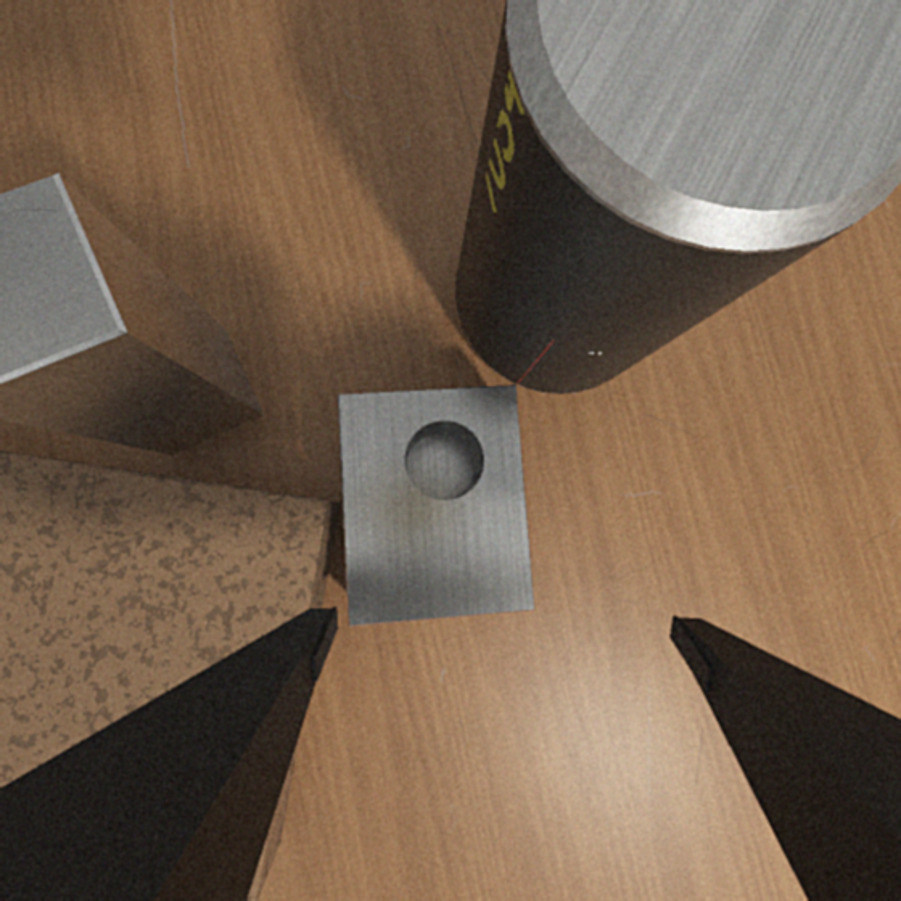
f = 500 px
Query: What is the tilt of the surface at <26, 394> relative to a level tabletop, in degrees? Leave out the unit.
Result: 90
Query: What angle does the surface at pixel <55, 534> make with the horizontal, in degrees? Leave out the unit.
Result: 0
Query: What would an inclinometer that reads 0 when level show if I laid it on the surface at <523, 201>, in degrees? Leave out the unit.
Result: 90
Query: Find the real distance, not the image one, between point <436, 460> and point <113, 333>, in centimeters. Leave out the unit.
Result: 10.5
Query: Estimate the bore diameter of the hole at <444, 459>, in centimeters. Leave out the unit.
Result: 2.4
